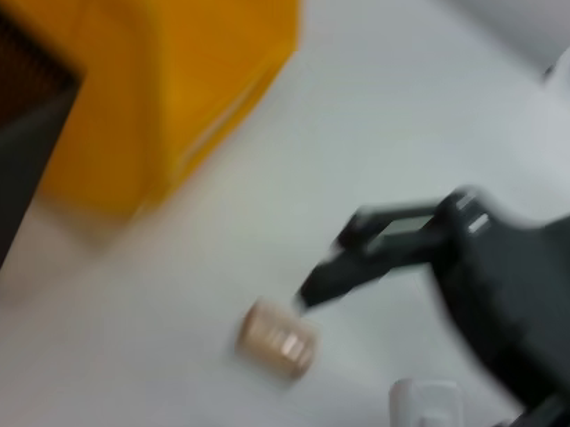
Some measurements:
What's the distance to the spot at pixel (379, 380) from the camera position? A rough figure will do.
40 cm

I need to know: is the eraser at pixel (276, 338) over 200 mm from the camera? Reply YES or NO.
YES

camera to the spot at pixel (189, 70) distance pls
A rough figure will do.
45 cm

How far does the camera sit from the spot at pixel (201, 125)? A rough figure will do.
36 cm

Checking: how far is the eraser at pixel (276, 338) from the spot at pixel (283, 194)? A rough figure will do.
11 cm

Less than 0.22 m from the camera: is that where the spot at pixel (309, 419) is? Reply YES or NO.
NO

